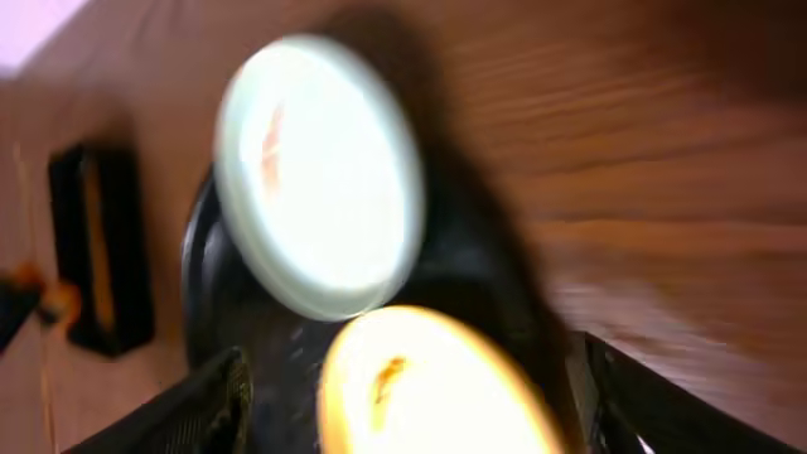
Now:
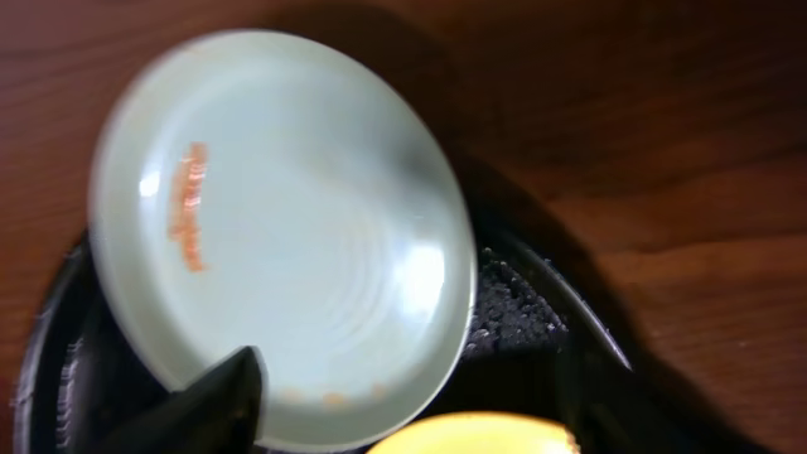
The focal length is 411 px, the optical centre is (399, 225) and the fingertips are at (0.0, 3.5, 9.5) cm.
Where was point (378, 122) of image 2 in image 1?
[369, 114]
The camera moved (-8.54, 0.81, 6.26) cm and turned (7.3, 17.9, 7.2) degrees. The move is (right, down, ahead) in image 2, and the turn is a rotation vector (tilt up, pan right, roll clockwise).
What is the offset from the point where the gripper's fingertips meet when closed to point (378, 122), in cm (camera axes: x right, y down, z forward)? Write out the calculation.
Match in image 1: (369, 114)
Lens distortion: small
Without the rotation = (369, 114) rotated by (-7.3, -17.9, -7.2) degrees = (224, 176)
Shift in x = 224 - 378 = -154 px
Pixels from centre = 224 - 399 = -175 px
Depth = (focal length * move right - pixels from centre * move ahead) / shift = (411 * (-8.54) - (-175) * 6.26) / (-154) = (-3509.94 - (-1095.5)) / (-154) = -2414.44 / (-154) = 15.7 cm
Right of the camera = (x - centre x) * depth / focal length = (378 - 399) * 15.7 / 411 = -0.8 cm
Down from the camera = (y - centre y) * depth / focal length = (122 - 225) * 15.7 / 411 = -3.9 cm
From the fingertips = (right, down, depth) - fingertips = (-0.8, -3.9, 15.7) - (0.0, 3.5, 9.5) = (-0.8, -7.4, 6.2) cm
Would the fingertips close on that exact spot? no
